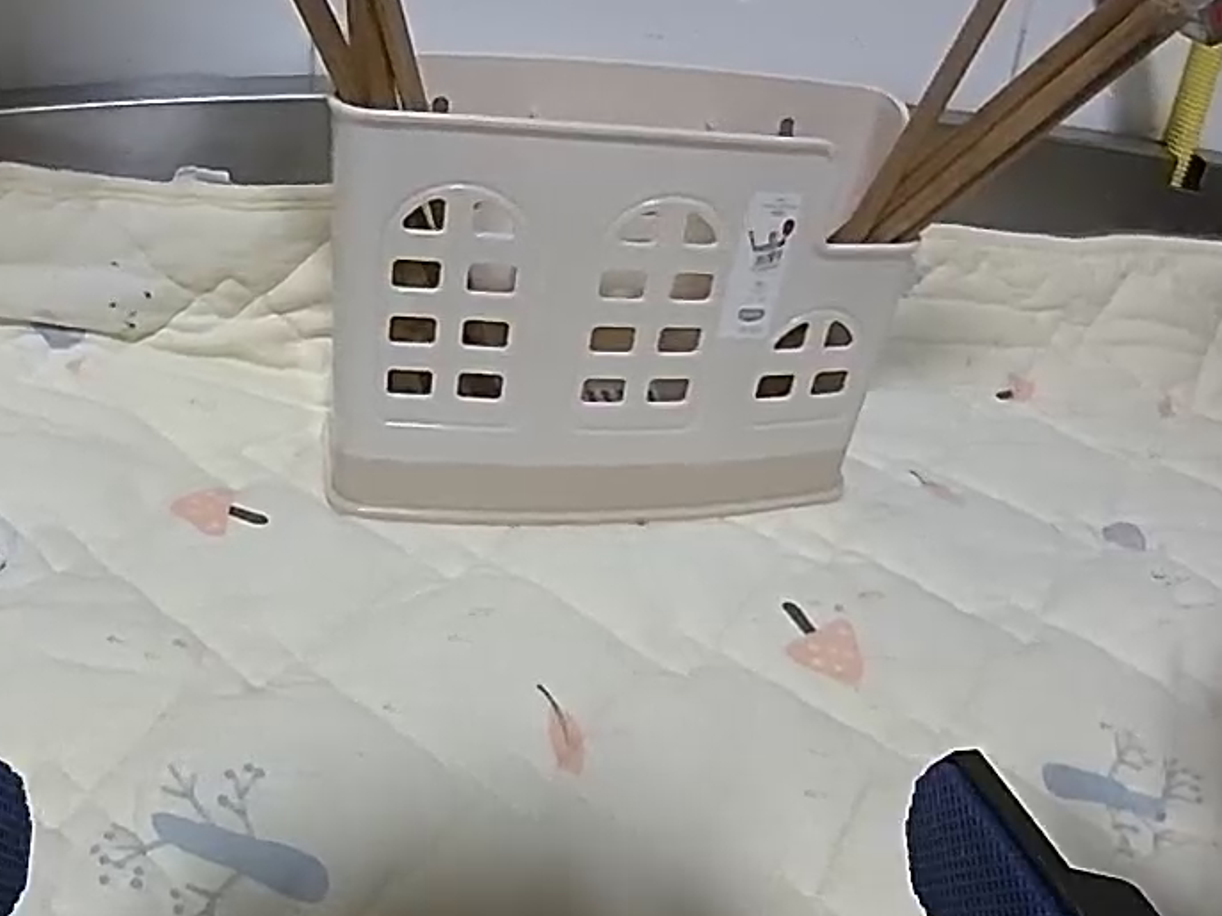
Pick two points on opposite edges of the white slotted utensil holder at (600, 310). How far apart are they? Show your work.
Real span ≈ 15.5 cm
Edge pixels: (621, 519), (624, 65)
Span in the image = √((624 − 621)² + (519 − 65)²) = 454 px
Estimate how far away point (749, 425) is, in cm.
36.9
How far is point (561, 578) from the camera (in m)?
0.353
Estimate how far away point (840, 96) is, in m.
0.360
